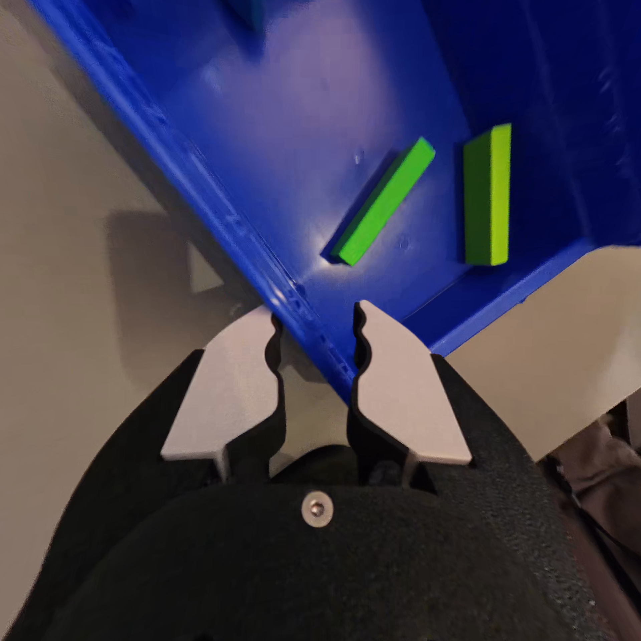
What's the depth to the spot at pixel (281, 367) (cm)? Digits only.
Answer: 22.7
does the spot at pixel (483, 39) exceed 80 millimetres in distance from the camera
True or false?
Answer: true
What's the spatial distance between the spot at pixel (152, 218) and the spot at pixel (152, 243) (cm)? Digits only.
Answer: 1.7
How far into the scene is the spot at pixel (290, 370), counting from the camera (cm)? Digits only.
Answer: 22.9
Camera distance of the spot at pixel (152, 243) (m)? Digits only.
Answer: 0.185
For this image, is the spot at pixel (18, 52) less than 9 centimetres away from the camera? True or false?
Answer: false
